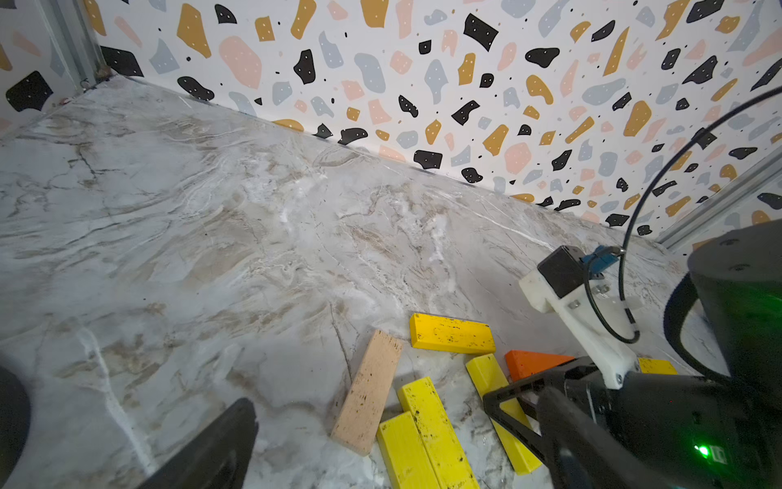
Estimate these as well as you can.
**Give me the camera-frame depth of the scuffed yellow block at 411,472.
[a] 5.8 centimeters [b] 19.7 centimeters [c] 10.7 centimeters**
[b] 19.7 centimeters

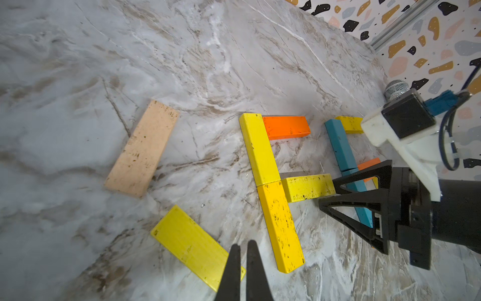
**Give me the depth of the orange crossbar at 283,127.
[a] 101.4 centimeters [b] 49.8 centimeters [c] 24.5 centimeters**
[c] 24.5 centimeters

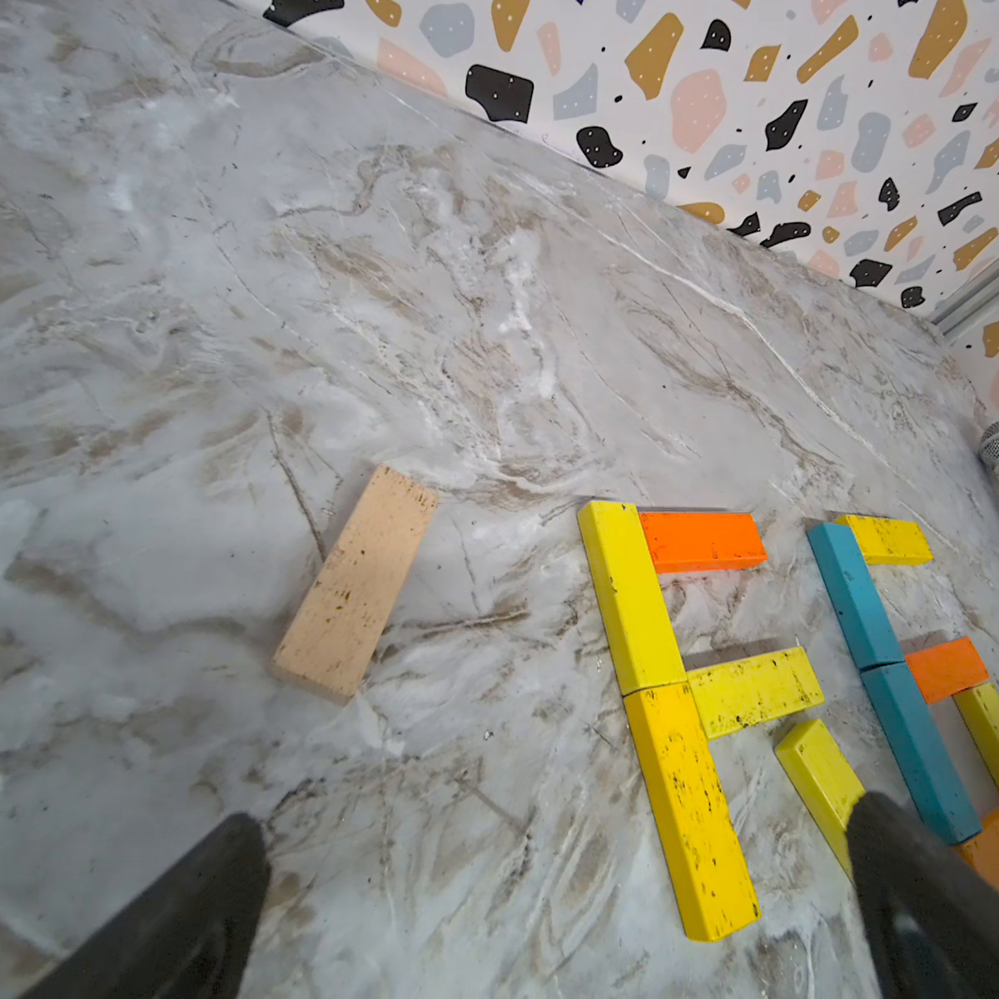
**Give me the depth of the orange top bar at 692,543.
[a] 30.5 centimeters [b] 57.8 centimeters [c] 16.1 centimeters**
[a] 30.5 centimeters

